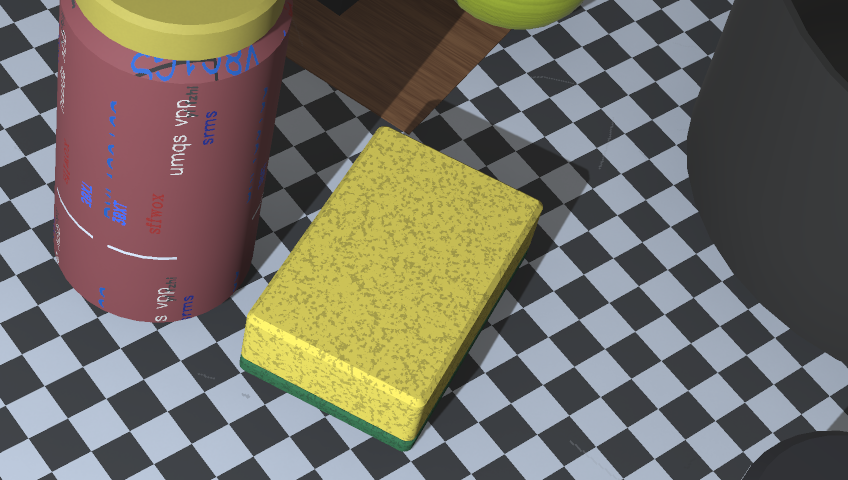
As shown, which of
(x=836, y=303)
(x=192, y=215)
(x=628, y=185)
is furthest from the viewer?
(x=628, y=185)

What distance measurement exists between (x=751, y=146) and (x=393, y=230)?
0.133 m

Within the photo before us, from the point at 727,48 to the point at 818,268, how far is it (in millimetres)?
90

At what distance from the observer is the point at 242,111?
587mm

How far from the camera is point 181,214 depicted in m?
0.615

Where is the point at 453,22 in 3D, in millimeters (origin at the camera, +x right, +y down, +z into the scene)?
(12, -88, 779)

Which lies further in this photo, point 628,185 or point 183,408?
point 628,185

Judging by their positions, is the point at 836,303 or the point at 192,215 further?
the point at 836,303

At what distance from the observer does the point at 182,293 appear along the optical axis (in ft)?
2.137

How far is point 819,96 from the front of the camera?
643 mm

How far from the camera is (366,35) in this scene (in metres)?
0.767

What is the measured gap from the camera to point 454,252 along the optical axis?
2.197 ft

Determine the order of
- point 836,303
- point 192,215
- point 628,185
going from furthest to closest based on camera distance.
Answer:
point 628,185
point 836,303
point 192,215

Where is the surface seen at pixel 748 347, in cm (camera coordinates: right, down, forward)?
(11.9, 3.9, 70.6)

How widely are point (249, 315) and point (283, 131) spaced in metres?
0.112

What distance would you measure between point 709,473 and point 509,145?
15.5 cm

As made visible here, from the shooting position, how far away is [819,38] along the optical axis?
805mm

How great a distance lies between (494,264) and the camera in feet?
2.196

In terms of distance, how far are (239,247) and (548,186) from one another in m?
0.140

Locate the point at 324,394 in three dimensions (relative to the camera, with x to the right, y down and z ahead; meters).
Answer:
(-0.034, 0.052, 0.650)

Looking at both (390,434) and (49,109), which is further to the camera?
(49,109)

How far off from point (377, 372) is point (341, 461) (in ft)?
0.118

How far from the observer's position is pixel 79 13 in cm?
57.0
